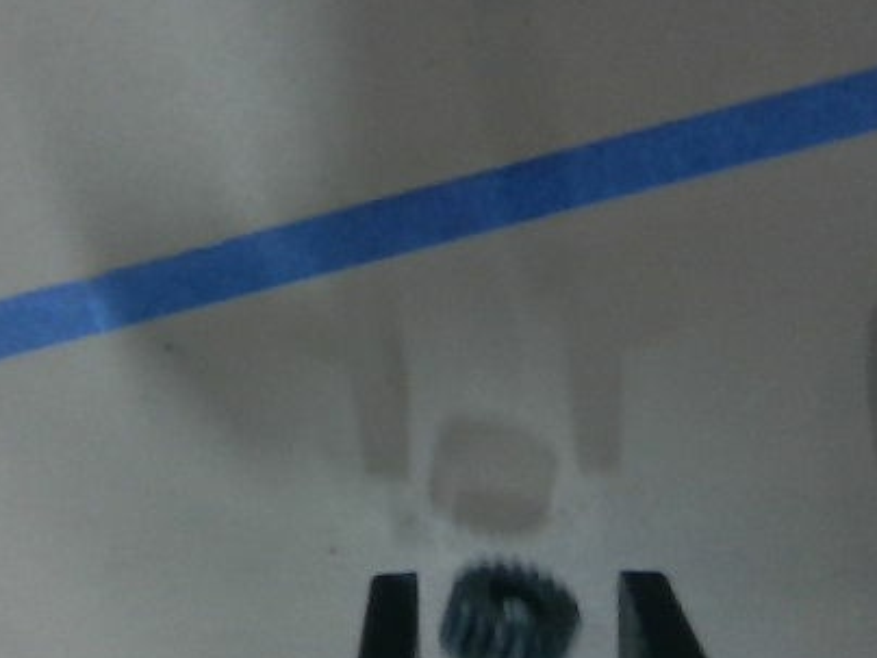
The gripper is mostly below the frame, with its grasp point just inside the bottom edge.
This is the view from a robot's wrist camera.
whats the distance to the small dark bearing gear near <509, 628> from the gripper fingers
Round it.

~1 centimeter

